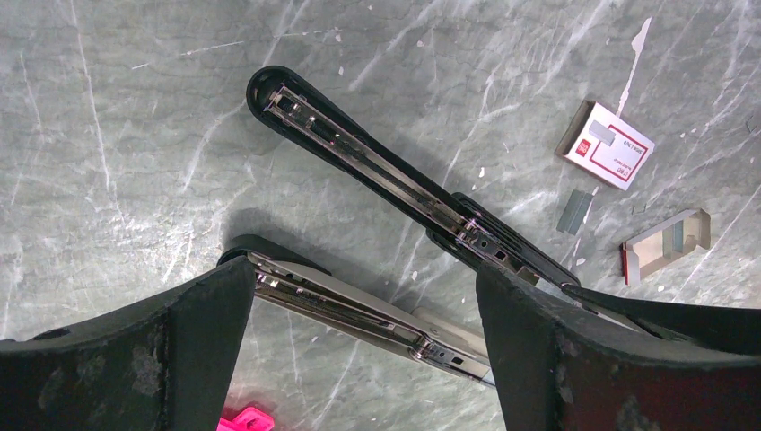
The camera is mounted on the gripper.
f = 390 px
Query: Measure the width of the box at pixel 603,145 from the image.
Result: 3.9 cm
